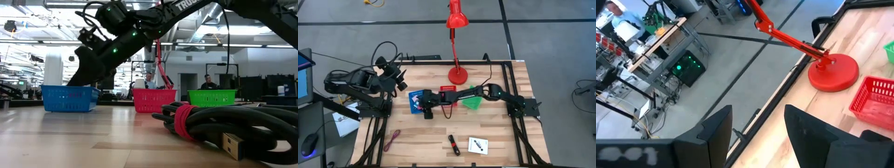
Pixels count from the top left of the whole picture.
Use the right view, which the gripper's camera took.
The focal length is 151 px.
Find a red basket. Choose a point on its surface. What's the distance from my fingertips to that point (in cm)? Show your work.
Where the fingertips would meet: pixel (760, 112), depth ≈ 11.0 cm
Red basket: pixel (875, 95), depth ≈ 40.5 cm
Forward = object depth - fingertip depth = 40.5 - 11.0 = 29.5 cm
Right of the fingertips ≈ 34.1 cm
Down from the fingertips ≈ 0.8 cm
Total distance = √(forward² + right² + down²) = √(29.5² + 34.1² + 0.8²) = 45.1 cm
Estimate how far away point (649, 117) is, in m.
2.686
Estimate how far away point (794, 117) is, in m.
0.088
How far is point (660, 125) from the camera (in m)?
2.461
